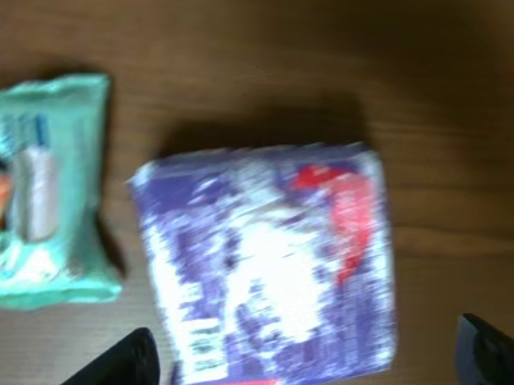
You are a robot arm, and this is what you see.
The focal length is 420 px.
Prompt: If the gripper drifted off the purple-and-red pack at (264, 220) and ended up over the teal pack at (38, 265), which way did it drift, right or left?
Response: Left

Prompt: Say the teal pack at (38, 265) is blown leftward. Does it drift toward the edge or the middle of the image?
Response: The edge

